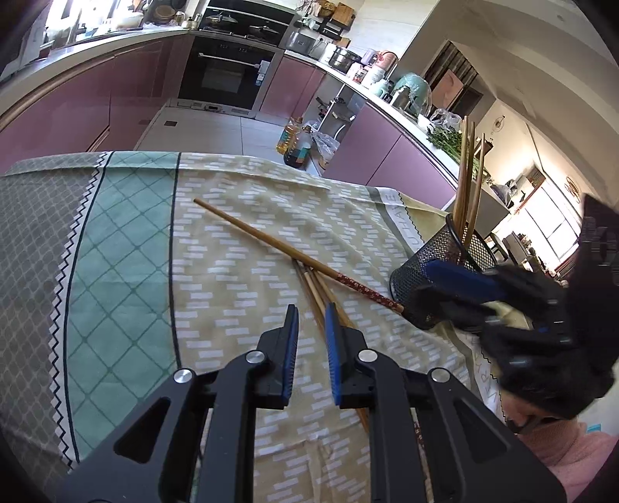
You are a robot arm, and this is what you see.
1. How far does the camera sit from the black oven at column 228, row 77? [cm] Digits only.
163.9
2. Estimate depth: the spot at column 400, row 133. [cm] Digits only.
95.9
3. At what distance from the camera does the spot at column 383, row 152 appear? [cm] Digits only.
106.0
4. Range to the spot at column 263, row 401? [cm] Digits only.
6.6
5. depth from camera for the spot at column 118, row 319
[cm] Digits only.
11.0
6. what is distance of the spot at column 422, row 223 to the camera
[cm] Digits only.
38.1
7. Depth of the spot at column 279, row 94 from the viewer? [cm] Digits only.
192.7
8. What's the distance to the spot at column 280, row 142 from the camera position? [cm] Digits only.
179.4
